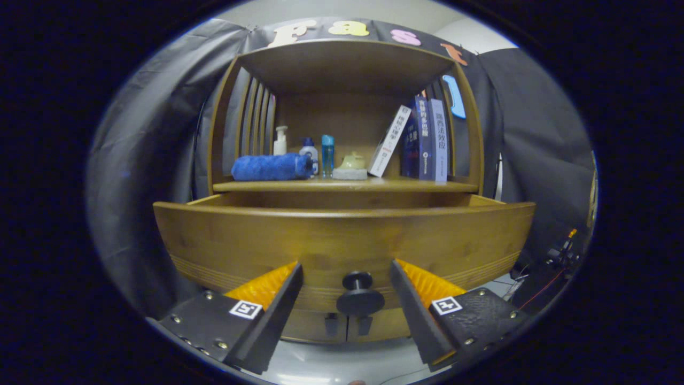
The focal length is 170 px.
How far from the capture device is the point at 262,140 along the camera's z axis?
1.563ft

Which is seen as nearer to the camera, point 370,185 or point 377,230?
point 377,230

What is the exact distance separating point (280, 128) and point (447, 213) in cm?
53.5

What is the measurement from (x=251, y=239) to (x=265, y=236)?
0.016 m

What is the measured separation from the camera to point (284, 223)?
0.447ft

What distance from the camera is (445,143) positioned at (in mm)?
366

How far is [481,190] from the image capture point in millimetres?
281

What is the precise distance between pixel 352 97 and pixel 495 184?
38.59 inches

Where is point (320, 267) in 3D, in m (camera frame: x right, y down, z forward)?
(-0.022, 0.069, 0.144)

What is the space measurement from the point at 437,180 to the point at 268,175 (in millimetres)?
387

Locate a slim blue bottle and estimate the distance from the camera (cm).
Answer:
(327, 155), 52.2 cm

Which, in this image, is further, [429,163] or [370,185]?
[429,163]

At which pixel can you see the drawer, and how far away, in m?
[342, 240], 0.140 m

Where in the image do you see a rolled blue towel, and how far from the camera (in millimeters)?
(271, 167), 316 millimeters

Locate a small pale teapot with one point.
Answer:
[352, 161]

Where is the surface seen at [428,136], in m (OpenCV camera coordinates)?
(0.213, -0.187, 0.389)

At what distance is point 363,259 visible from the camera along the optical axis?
0.143 metres

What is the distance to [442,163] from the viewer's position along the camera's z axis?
378 millimetres

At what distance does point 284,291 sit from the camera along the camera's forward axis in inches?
3.72

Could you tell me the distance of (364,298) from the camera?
11.7 cm

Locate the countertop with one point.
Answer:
[344,185]

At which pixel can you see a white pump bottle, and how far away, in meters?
(280, 141), 0.503 meters
